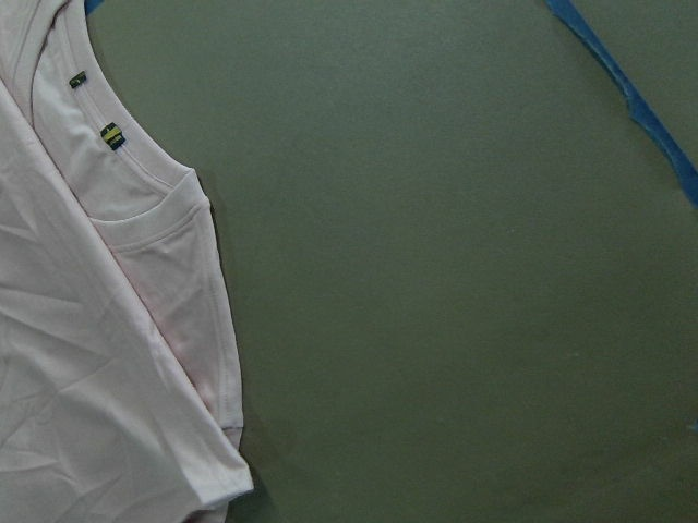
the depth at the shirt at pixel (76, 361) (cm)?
33
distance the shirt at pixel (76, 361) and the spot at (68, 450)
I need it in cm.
6
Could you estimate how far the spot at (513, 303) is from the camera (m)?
0.26
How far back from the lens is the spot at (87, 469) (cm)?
33
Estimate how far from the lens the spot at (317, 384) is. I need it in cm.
29
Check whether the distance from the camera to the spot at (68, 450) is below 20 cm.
No.
